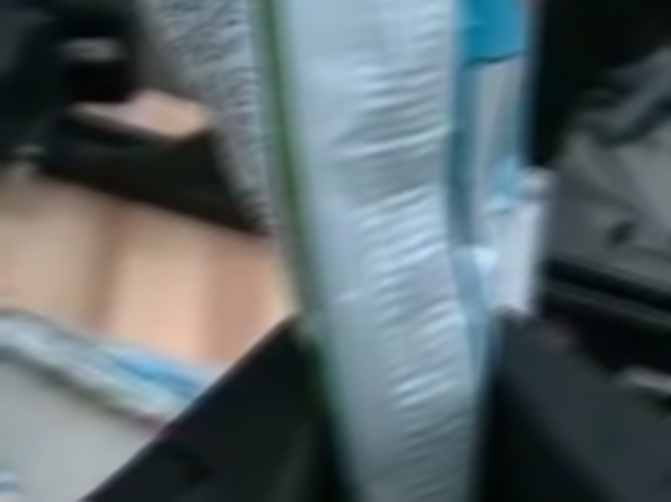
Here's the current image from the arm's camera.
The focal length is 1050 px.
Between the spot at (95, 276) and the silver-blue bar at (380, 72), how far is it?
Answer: Around 565 mm, point to point.
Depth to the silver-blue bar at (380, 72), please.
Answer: About 80 mm.
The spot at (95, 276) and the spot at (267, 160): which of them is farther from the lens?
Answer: That's the spot at (95, 276).
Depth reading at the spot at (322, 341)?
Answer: Estimated at 85 mm.
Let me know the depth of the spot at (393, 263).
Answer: I'd estimate 84 mm.
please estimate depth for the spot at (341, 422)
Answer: Close to 86 mm.
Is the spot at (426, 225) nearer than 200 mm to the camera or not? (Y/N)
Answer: Y
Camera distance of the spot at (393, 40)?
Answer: Maybe 79 mm.
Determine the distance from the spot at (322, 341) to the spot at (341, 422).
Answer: Looks like 7 mm.
